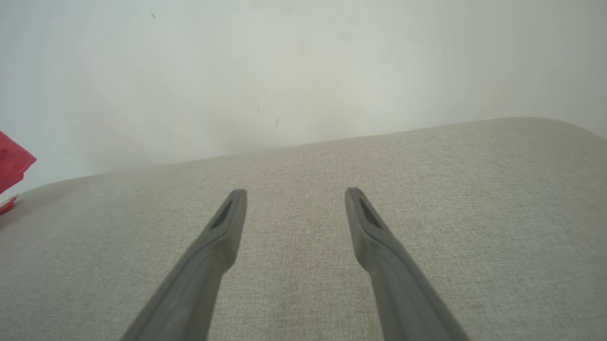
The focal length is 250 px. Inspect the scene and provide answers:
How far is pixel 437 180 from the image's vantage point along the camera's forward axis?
0.822 feet

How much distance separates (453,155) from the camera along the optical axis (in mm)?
292

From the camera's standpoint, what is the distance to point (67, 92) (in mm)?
582

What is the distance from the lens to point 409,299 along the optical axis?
0.197 feet

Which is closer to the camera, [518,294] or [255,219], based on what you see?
[518,294]

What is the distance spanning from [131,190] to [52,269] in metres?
0.144

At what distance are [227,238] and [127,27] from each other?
2.044 feet

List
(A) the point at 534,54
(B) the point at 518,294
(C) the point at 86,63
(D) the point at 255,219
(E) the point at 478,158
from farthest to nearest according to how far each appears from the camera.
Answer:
(C) the point at 86,63 → (A) the point at 534,54 → (E) the point at 478,158 → (D) the point at 255,219 → (B) the point at 518,294

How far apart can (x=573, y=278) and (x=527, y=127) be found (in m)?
0.273

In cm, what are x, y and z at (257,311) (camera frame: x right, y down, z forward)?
(-3.2, 9.9, 16.3)

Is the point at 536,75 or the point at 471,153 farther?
the point at 536,75

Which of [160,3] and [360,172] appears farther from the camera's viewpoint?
[160,3]

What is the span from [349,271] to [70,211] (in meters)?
0.405

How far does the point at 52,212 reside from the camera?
1.152 ft

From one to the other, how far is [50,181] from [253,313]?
91.6 cm

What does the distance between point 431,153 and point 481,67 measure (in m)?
0.308

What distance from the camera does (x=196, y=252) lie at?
0.076 meters

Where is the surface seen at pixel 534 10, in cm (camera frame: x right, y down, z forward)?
(40.7, -28.4, 42.4)

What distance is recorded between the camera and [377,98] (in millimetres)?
523

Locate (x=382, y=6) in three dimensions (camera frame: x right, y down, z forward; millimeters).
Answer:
(142, -292, 452)

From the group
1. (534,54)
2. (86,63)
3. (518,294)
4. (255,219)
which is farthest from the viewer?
(86,63)

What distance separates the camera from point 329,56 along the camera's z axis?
49.8 cm

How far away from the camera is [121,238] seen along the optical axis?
10.15 inches
